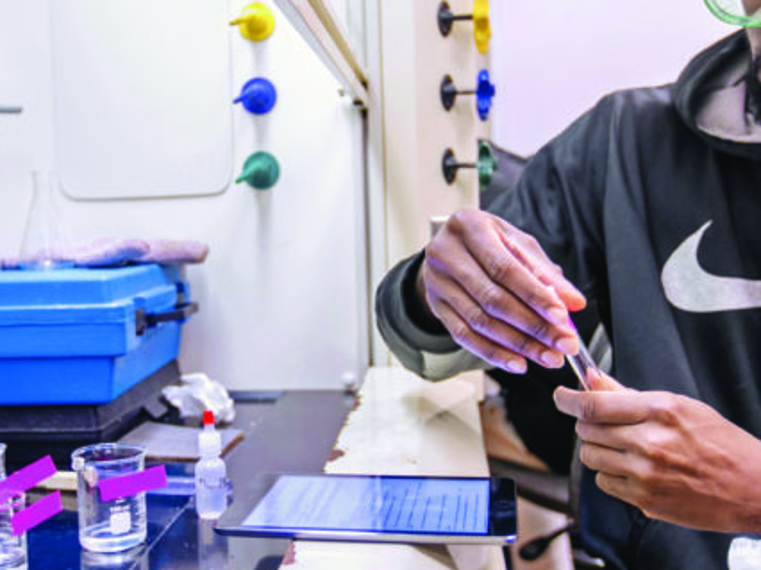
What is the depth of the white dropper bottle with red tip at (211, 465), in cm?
83.2
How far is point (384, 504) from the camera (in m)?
0.795
